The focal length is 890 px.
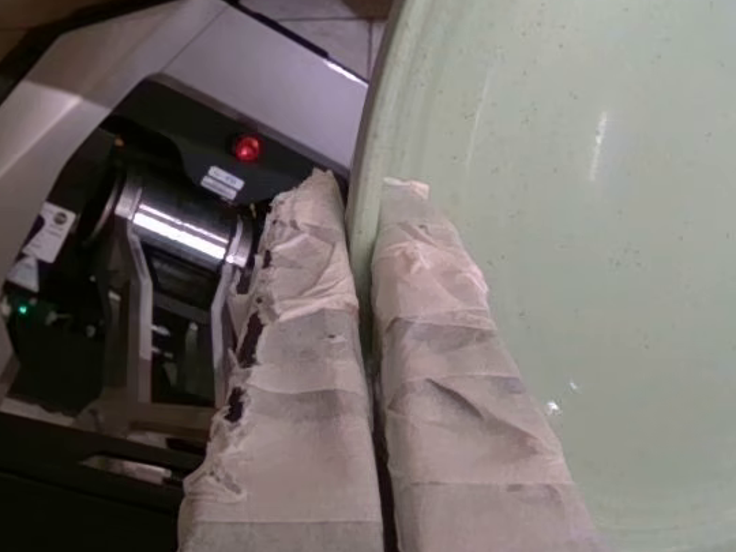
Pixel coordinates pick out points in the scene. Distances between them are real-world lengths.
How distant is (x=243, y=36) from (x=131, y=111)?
0.131m

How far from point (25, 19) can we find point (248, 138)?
0.315 m

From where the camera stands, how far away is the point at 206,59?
84.7 centimetres

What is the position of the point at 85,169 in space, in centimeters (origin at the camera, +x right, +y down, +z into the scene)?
(-28.6, -10.7, 87.1)

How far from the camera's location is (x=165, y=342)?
2.846 feet

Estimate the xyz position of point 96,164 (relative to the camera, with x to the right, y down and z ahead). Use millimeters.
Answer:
(-276, -113, 875)

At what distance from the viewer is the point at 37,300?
93.7 cm

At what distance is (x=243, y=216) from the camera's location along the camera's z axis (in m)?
0.935

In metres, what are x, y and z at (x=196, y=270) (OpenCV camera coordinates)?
(-0.179, -0.006, 0.912)

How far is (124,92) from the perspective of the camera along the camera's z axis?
32.44 inches

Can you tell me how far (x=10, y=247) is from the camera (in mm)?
835

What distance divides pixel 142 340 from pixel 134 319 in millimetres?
30

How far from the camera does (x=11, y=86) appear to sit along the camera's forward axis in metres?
0.803

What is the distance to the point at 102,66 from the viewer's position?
2.662 feet

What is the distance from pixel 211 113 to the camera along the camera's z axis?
86.7 centimetres
